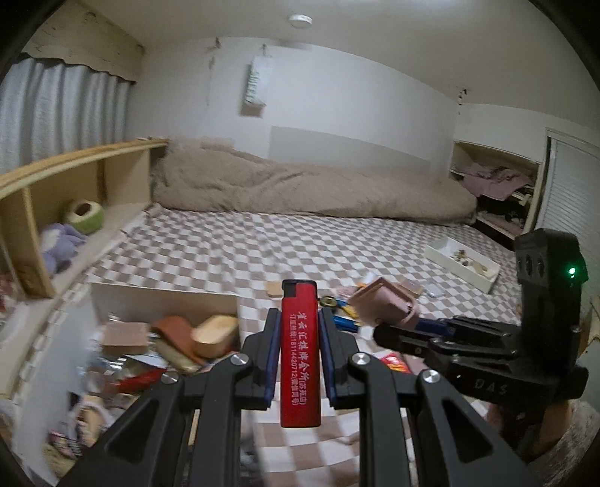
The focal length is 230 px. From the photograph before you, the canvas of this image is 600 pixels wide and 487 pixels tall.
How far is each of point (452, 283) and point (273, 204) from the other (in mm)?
807

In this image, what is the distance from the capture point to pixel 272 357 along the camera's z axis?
8.4cm

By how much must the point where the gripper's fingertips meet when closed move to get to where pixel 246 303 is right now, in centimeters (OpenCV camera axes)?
(-11.3, 6.6, 36.5)

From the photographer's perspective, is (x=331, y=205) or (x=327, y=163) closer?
(x=331, y=205)

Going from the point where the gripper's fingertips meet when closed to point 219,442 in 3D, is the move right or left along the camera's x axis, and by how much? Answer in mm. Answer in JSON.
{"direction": "left", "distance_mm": 20}

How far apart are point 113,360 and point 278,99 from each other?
133.2 centimetres

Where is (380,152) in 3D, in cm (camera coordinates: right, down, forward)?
(53.9, -68.3, 132.2)

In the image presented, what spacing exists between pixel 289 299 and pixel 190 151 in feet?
3.486

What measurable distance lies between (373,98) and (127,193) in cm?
147.1

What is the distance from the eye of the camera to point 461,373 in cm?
8.7

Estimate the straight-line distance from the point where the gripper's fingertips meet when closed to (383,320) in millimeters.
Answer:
71

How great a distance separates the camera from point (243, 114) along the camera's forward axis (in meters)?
1.066

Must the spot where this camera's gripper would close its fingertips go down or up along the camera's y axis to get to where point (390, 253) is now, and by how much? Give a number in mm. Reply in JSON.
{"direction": "up", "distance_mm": 51}

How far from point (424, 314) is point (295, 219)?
2.214 ft

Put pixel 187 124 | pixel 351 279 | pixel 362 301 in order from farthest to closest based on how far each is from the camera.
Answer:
pixel 187 124
pixel 351 279
pixel 362 301

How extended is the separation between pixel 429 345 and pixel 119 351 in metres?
0.344

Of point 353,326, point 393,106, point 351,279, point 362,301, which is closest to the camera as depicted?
point 362,301

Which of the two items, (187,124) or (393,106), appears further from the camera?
(393,106)

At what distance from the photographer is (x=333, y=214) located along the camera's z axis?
1.088 m

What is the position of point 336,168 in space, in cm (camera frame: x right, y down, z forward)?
(22.2, -51.1, 123.4)

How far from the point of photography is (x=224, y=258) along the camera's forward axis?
2.077ft

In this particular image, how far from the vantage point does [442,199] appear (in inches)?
46.59

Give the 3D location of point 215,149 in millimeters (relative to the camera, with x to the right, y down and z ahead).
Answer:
(-391, -512, 959)

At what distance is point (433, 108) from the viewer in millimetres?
1213

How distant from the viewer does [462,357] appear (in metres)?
0.101

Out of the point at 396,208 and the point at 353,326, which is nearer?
the point at 353,326

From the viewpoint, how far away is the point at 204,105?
3.233 ft
